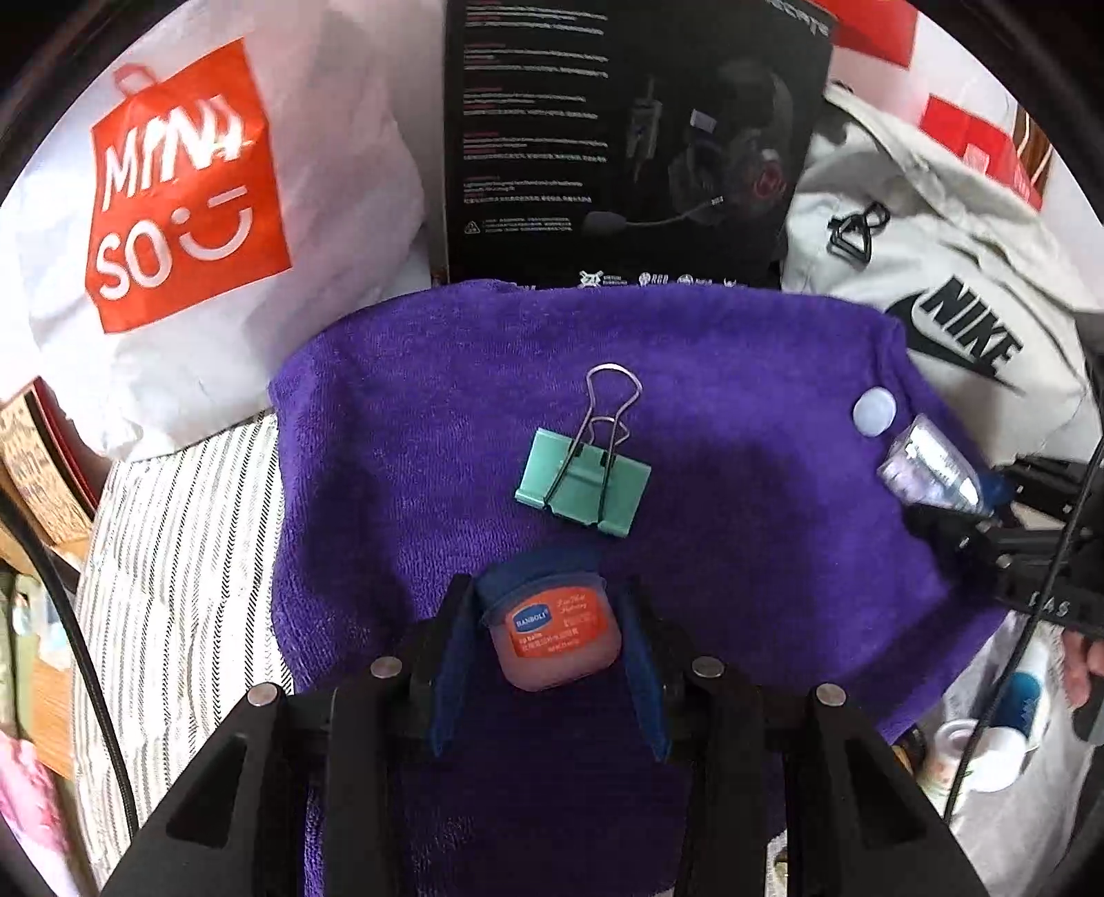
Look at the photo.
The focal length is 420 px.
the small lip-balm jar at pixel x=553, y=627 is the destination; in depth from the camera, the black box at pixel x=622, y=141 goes closer
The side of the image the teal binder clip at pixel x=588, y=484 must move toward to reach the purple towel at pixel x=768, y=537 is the right.
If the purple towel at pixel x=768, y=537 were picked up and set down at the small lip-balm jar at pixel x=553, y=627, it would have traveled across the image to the left.
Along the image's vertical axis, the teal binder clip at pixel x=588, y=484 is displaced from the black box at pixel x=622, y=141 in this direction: down.
